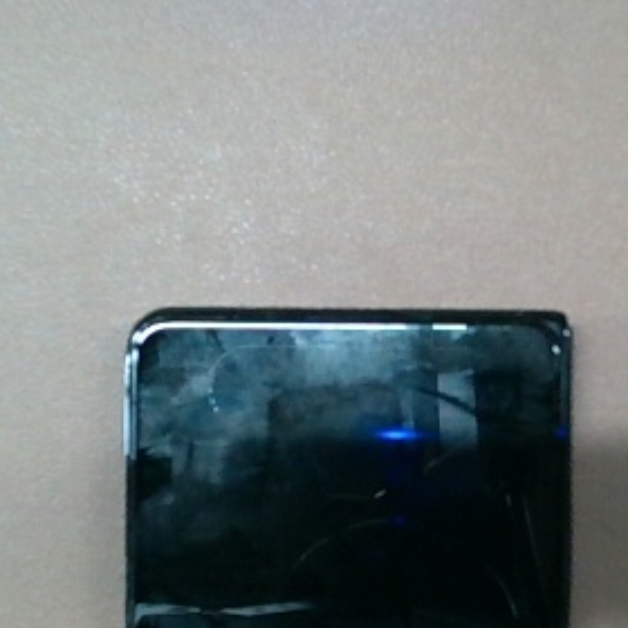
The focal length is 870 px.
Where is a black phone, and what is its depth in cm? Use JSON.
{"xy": [346, 617], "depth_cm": 13.9}
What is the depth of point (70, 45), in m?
0.150
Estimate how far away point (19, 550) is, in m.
0.153
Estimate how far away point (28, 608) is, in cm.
15.3
